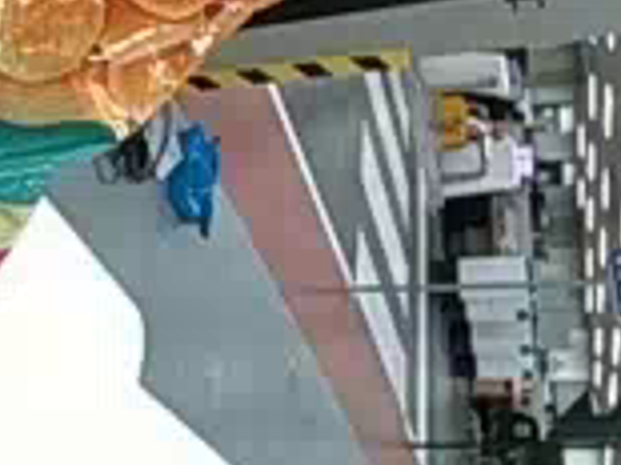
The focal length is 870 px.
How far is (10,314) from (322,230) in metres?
4.51

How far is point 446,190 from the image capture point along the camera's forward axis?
9.71 m

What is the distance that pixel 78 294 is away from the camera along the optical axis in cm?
71.0

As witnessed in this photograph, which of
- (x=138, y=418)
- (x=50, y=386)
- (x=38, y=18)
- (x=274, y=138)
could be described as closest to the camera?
(x=38, y=18)

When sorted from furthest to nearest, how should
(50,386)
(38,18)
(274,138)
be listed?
(274,138), (50,386), (38,18)

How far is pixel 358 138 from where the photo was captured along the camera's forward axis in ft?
21.04

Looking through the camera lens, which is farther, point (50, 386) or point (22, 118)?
point (50, 386)

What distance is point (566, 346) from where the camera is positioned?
1001.4cm

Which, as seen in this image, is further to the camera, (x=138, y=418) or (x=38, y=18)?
(x=138, y=418)

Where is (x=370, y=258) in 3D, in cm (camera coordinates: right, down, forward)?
(41.6, 18.6, 662.8)

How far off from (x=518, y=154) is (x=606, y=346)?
250.2cm

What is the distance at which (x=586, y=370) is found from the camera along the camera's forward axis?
10.20 meters

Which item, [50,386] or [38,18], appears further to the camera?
[50,386]

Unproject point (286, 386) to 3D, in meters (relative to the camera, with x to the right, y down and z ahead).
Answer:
(-0.130, 0.726, 4.190)

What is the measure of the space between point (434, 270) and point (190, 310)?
685.9 cm

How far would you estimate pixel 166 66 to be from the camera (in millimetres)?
207

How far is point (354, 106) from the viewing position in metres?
6.33

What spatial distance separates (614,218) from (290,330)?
23.322 feet

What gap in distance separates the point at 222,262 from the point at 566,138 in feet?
27.12

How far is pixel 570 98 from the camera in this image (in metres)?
10.71

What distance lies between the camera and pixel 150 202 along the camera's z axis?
276.1 cm

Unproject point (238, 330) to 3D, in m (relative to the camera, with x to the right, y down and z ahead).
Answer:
(-0.302, 0.394, 3.539)

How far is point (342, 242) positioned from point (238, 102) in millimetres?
2157
